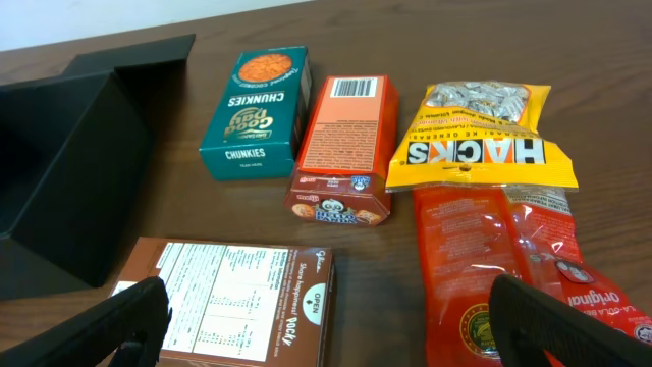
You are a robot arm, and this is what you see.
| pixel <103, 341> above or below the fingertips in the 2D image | below |
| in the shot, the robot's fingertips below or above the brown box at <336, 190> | below |
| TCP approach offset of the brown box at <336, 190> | 5 inches |
